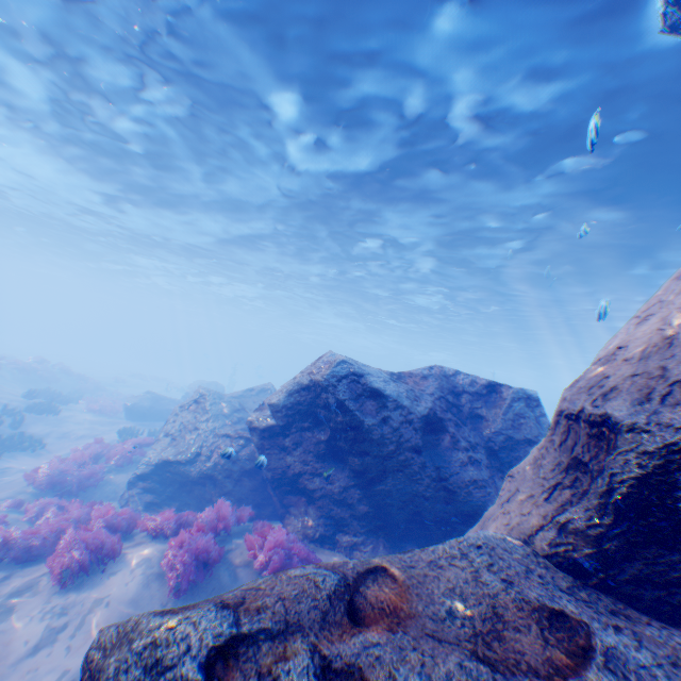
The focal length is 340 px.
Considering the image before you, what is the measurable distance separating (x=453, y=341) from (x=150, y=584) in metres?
41.2

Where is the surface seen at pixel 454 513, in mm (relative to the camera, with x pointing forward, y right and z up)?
(6469, 2173, -3285)

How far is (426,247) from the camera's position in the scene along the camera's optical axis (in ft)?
60.0

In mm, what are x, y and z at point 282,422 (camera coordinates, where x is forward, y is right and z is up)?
(7762, -1322, -1880)

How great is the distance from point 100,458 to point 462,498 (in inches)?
522

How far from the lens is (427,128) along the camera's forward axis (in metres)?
10.3

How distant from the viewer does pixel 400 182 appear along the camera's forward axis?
43.2 ft

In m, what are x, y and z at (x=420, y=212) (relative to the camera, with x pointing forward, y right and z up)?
(14.96, 3.53, 5.63)

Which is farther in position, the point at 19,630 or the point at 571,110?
the point at 571,110

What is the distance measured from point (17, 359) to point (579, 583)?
34.0 metres

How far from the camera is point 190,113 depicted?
38.8 ft

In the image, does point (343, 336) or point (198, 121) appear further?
point (343, 336)

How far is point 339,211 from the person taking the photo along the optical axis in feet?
53.8

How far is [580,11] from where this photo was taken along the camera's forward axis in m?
6.62

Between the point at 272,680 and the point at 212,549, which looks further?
the point at 212,549

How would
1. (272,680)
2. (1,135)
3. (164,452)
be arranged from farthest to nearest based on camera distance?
(1,135) > (164,452) > (272,680)

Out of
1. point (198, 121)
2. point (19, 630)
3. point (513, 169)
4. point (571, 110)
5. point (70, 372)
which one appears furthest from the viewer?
point (70, 372)

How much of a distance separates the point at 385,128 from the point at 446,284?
1423 cm

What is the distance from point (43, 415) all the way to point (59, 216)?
17562 millimetres

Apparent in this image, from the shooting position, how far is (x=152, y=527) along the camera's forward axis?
23.3 feet

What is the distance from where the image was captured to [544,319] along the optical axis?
86.5 feet

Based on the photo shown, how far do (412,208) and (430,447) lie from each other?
1138 cm

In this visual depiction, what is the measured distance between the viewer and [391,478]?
659 centimetres
